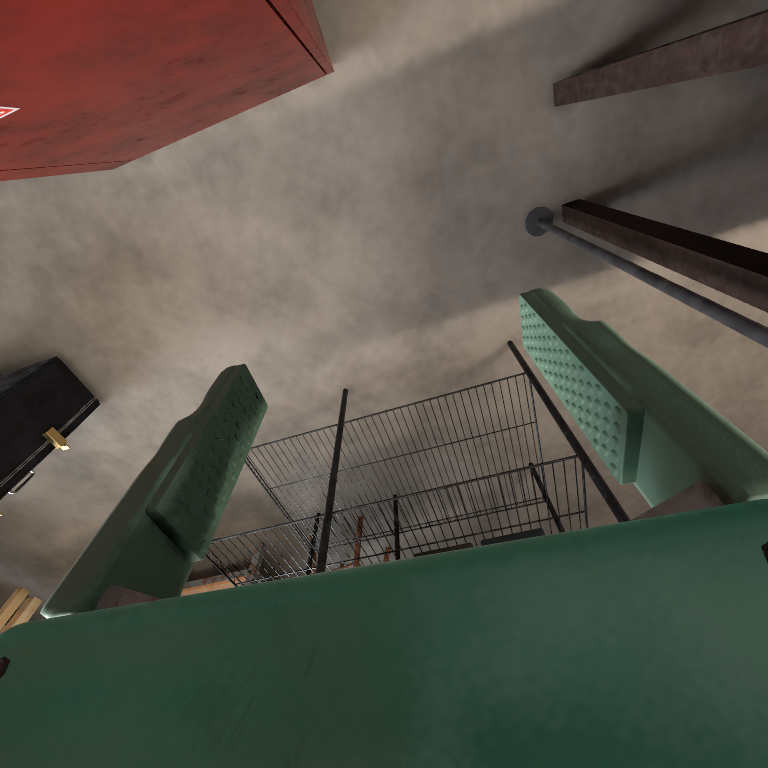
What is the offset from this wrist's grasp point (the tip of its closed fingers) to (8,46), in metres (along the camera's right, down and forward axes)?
(-0.373, -0.324, 0.229)

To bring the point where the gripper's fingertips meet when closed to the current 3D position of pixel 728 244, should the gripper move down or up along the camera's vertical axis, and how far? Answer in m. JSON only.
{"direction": "up", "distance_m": 0.261}

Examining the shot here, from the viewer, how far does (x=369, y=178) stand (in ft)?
4.16

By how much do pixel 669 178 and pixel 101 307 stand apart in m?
2.14

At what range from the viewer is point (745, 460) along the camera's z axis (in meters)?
0.06

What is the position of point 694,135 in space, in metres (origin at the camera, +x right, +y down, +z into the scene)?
(0.995, -0.796, 1.209)

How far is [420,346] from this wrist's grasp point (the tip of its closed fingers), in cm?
148.0

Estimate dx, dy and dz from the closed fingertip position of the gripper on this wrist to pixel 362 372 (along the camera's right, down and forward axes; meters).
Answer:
(-0.095, -0.040, 1.532)

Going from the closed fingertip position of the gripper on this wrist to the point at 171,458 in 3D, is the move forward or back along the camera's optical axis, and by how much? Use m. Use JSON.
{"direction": "back", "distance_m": 0.043}

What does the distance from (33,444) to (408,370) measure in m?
1.47

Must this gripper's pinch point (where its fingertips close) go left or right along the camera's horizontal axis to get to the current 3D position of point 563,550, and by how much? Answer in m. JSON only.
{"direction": "right", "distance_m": 0.021}

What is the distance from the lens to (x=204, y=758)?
0.118 ft

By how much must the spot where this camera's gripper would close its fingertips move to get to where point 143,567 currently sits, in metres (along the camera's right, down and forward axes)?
(-0.054, 0.053, -0.060)

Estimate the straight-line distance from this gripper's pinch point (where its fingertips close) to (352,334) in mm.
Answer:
1450

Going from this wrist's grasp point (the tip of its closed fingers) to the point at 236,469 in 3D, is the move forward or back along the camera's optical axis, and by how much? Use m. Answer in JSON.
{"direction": "back", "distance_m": 0.021}

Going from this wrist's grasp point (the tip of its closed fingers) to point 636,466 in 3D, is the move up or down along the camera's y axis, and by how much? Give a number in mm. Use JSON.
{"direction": "down", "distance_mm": 29}

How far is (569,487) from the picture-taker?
2090 mm

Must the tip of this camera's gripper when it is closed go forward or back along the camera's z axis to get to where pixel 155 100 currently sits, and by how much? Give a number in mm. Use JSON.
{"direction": "forward", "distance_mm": 553}

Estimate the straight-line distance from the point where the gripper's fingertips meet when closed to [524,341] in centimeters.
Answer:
5.3

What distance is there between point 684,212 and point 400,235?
1.00m
